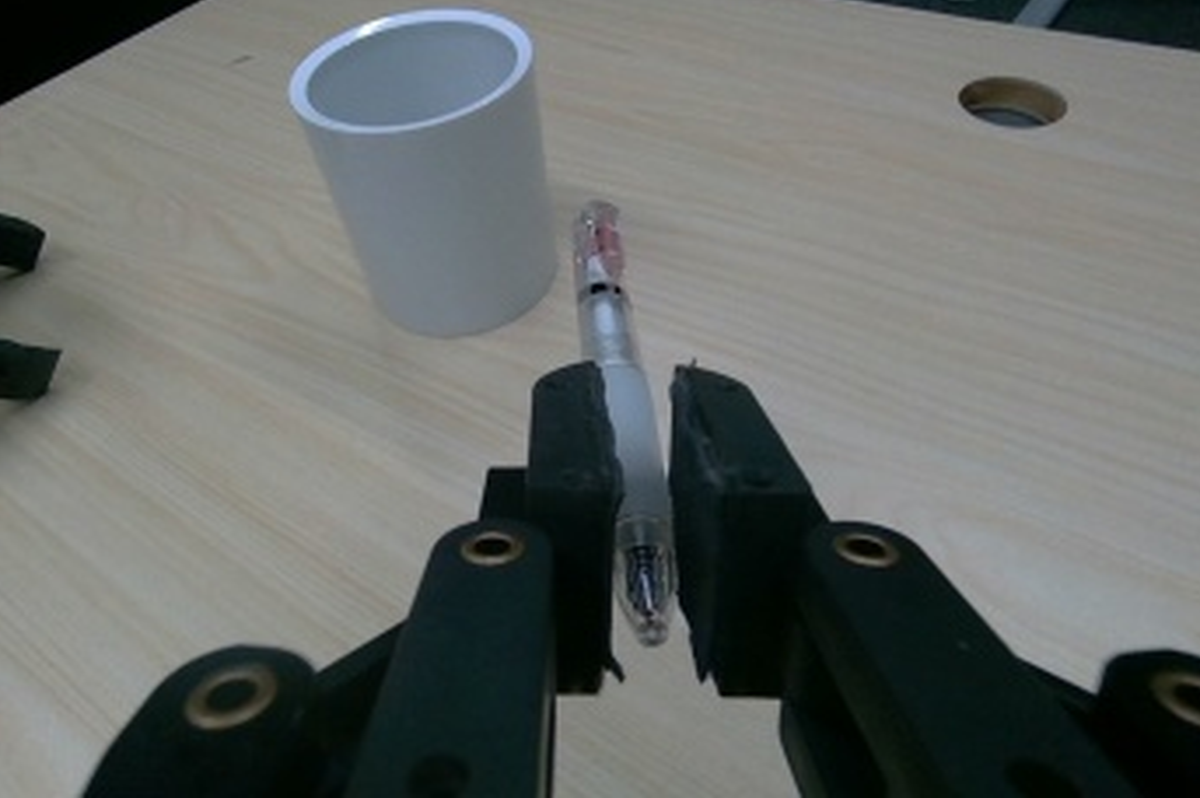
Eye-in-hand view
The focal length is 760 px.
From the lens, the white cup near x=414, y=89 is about 30.8 cm away.
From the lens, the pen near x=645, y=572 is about 9.1 cm away.
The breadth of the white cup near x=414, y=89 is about 7.7 cm.
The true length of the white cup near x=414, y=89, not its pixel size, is 12.2 cm.
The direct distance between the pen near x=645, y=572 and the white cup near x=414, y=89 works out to 26.9 cm.
